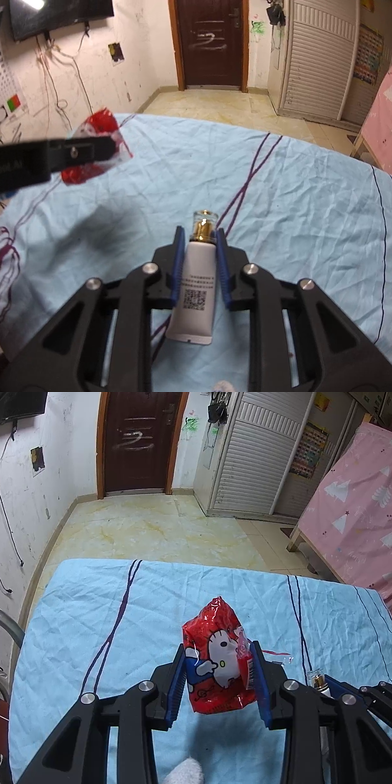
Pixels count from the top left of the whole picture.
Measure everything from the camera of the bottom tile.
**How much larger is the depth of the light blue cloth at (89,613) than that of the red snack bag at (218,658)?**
The light blue cloth at (89,613) sits 83 millimeters further back.

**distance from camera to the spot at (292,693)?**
Its depth is about 65 millimeters.

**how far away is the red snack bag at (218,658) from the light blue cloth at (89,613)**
The distance is about 149 millimeters.

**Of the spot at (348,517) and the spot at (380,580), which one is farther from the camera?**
The spot at (348,517) is farther.

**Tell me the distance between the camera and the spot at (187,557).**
Close to 1437 millimeters.

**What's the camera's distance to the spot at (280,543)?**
It's 1795 millimeters away.

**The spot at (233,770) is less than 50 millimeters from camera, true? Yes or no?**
No.

